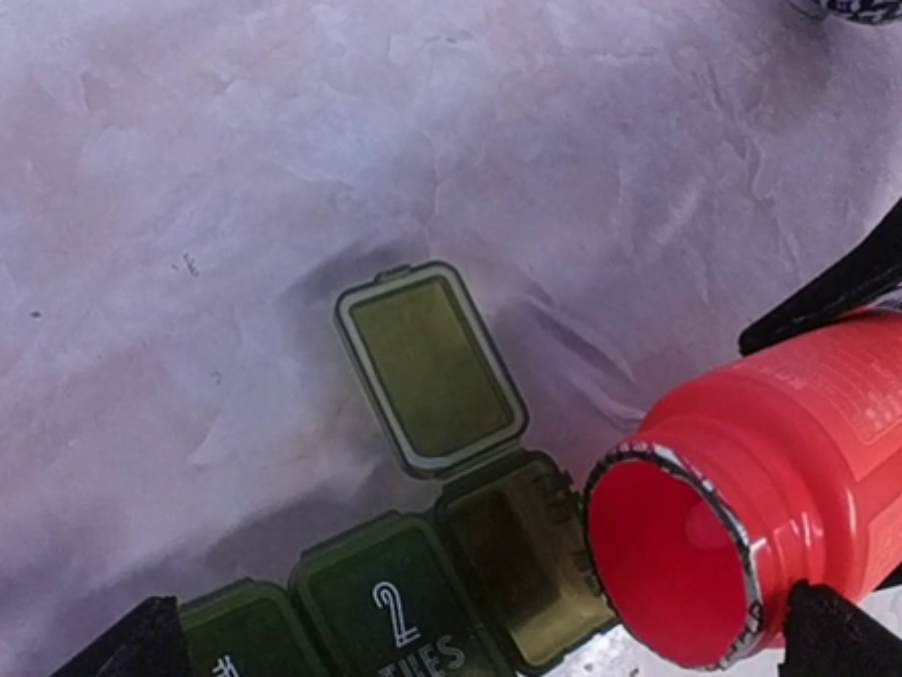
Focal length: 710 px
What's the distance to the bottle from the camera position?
Looks like 9.6 centimeters.
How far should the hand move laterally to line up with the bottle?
It comes to 4.8 centimeters right.
